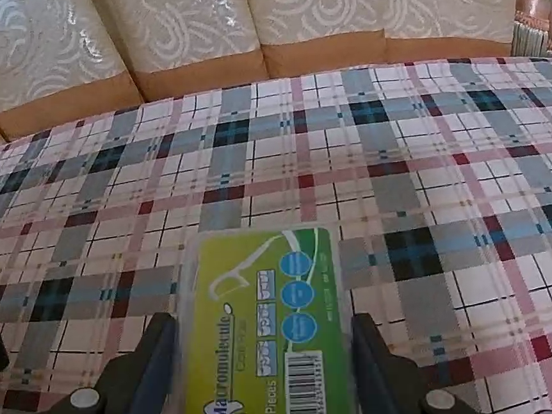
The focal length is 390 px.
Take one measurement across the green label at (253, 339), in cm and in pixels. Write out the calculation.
True size ≈ 4.4 cm
Opposite edges: (186, 342), (342, 336)
Size in the image = √((342 − 186)² + (342 − 336)²) = 156 px
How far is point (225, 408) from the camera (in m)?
0.09
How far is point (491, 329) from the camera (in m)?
0.12
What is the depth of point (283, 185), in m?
0.20
